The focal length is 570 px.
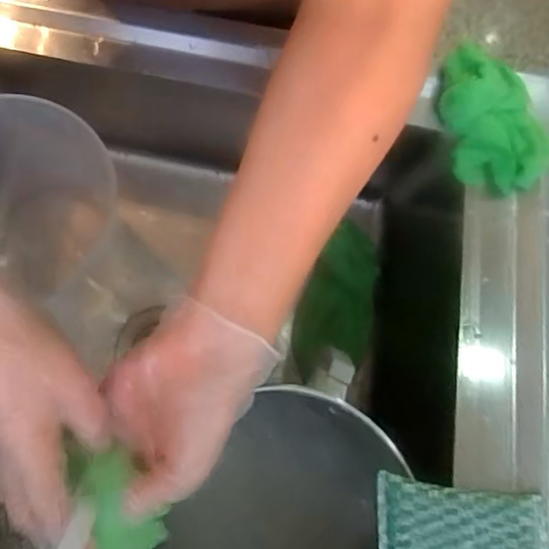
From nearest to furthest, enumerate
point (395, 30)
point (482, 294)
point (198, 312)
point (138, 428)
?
point (395, 30), point (198, 312), point (138, 428), point (482, 294)

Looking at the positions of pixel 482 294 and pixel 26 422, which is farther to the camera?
pixel 482 294

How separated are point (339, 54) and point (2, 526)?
0.625m

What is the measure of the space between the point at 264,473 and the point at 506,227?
1.121ft

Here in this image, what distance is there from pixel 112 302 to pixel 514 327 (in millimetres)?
438

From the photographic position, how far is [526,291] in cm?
53.5

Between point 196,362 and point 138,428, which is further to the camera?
point 138,428

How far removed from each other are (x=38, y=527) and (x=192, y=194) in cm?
45.3

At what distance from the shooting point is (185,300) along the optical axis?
34.0cm

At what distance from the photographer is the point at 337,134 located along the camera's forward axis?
298mm

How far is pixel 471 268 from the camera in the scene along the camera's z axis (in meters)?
0.532

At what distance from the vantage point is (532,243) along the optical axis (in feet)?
1.774

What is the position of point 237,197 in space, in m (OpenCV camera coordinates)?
(-0.023, -0.047, 0.325)

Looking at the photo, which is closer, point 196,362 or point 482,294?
point 196,362

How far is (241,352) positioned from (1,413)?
0.148 m

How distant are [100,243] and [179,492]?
0.419m

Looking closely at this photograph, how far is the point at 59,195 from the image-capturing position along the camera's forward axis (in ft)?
2.262

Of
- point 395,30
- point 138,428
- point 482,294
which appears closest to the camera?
point 395,30

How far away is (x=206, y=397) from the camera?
13.39 inches

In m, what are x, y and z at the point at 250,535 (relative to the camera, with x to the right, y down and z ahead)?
(-0.032, 0.248, 0.623)

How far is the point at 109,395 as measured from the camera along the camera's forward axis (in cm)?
38.0

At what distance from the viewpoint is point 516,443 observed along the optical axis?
51.7 cm

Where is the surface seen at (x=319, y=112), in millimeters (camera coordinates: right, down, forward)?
(22, -89, 297)
